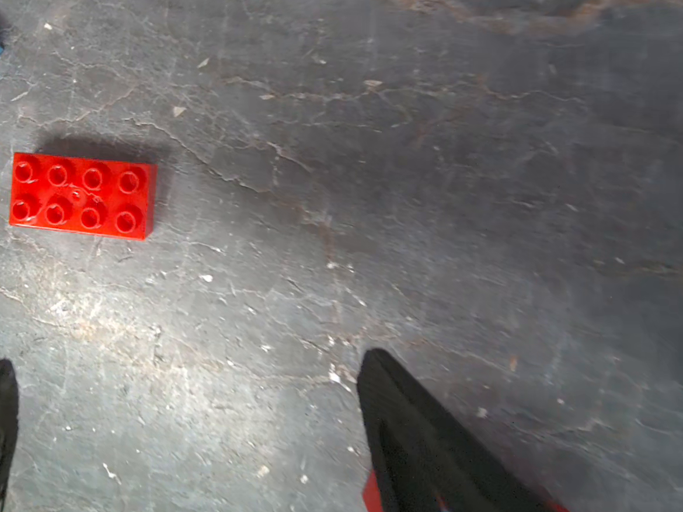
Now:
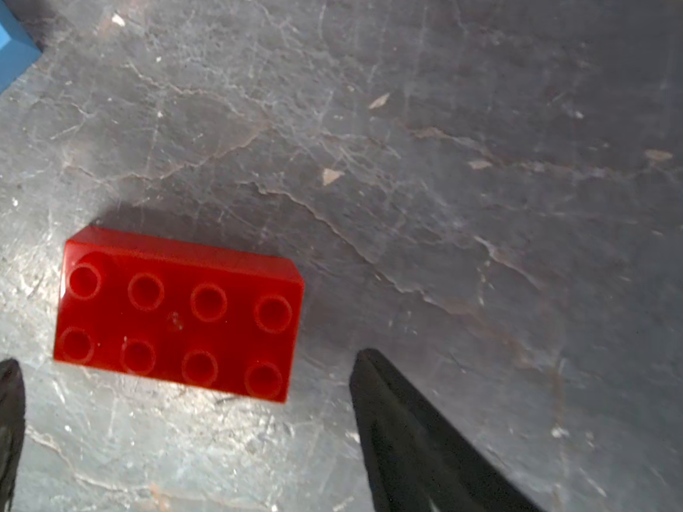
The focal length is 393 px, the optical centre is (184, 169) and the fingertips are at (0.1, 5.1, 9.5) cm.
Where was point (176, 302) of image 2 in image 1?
[74, 180]
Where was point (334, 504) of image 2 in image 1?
[196, 325]
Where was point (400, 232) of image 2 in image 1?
[222, 142]
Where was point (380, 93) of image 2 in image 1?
[204, 58]
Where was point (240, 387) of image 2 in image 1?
[113, 229]
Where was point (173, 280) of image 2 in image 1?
[72, 168]
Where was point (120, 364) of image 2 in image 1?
[45, 221]
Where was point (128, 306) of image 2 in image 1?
[48, 185]
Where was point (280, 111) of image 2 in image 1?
[145, 73]
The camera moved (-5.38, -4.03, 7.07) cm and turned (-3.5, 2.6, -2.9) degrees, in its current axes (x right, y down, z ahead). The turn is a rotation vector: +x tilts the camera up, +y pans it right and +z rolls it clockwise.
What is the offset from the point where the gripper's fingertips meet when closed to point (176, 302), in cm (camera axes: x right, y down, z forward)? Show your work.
Same point in image 1: (74, 180)
Lens distortion: small
With the camera's turn undone = (74, 180) rotated by (3.5, -2.6, 2.9) degrees = (55, 150)
Disparity in y = 150 − 302 = -152 px
Pixels from centre = 150 − 169 = -19 px
Depth = (focal length × move down − pixels from centre × move ahead) / disparity = (393 × (-4.03) − (-19) × 7.07) / (-152) = (-1583.79 − (-134.33)) / (-152) = -1449.46 / (-152) = 9.5 cm
Right of the camera ≈ -0.2 cm
Down from the camera ≈ 3.0 cm
From the fingertips = (right, down, depth) − fingertips = (-0.2, 3.0, 9.5) − (0.1, 5.1, 9.5) = (-0.3, -2.1, 0.0) cm
Between the fingers? no
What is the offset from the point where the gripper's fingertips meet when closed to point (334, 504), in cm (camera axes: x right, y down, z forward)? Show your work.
Same point in image 1: (196, 325)
Lens distortion: small
With the camera's turn undone = (196, 325) rotated by (3.5, -2.6, 2.9) degrees = (171, 298)
Disparity in y = 298 − 504 = -206 px
Pixels from centre = 298 − 169 = 129 px
Depth = (focal length × move down − pixels from centre × move ahead) / disparity = (393 × (-4.03) − 129 × 7.07) / (-206) = (-1583.79 − 912.03) / (-206) = -2495.82 / (-206) = 12.1 cm
Right of the camera ≈ 4.6 cm
Down from the camera ≈ 9.7 cm
From the fingertips = (right, down, depth) − fingertips = (4.6, 9.7, 12.1) − (0.1, 5.1, 9.5) = (4.5, 4.6, 2.6) cm
Between the fingers? no
